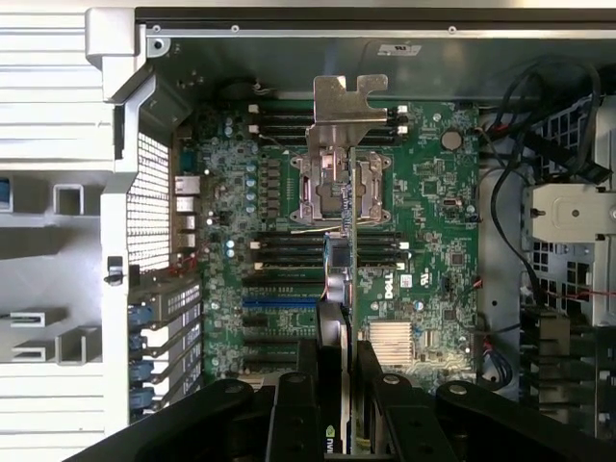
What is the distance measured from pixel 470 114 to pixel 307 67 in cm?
18.5

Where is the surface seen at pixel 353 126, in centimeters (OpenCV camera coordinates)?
(1.8, -4.2, 14.8)

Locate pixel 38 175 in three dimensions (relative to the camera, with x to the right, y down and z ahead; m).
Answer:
(-0.291, -0.064, 0.407)

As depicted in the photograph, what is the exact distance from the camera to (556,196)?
31.0cm

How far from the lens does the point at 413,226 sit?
15.40 inches

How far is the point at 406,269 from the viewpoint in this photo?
392 mm

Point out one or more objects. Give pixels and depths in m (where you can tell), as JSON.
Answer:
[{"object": "gpu", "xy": [342, 290]}, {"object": "motherboard", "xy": [423, 222], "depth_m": 0.391}]

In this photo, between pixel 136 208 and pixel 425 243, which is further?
pixel 425 243

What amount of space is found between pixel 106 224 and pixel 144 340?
3.74 inches

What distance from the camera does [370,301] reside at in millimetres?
393

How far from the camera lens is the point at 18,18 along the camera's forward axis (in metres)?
0.407

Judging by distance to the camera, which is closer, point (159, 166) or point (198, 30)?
point (198, 30)

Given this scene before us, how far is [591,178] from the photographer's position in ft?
1.012

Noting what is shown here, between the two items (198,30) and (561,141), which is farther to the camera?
(561,141)

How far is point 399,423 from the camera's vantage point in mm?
87

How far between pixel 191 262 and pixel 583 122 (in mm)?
378

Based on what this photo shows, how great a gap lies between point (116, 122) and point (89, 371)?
299 millimetres

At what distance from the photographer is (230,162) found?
1.275 feet
